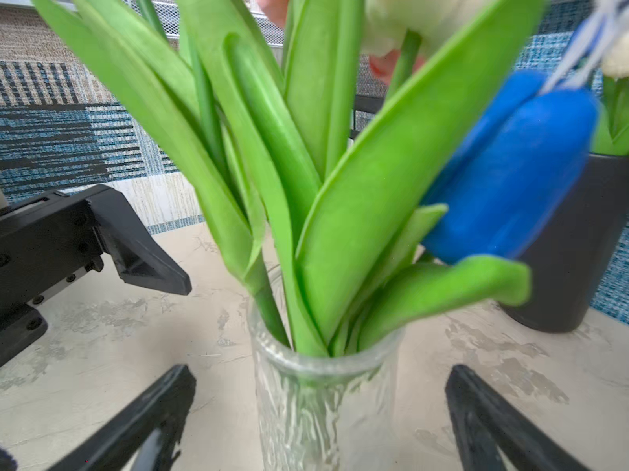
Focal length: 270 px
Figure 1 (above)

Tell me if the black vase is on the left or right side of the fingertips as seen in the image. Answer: right
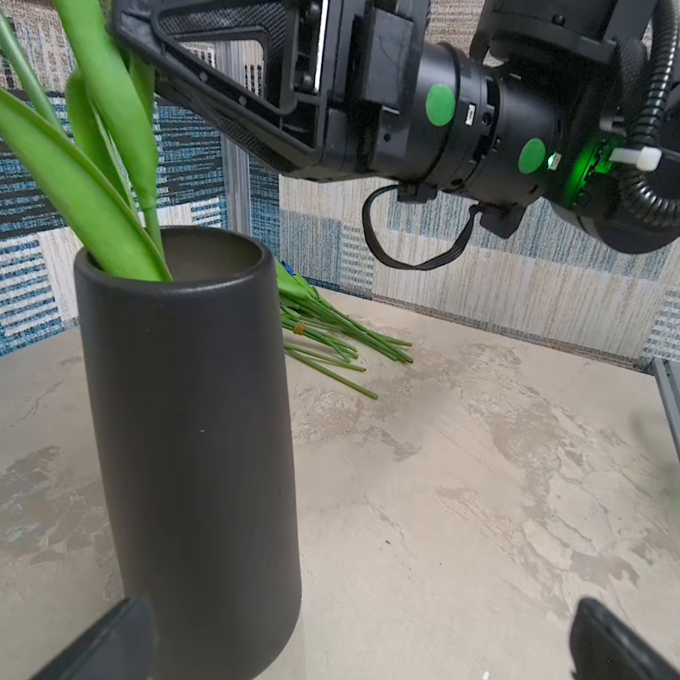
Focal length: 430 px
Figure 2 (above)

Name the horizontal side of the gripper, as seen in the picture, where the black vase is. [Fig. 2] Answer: left
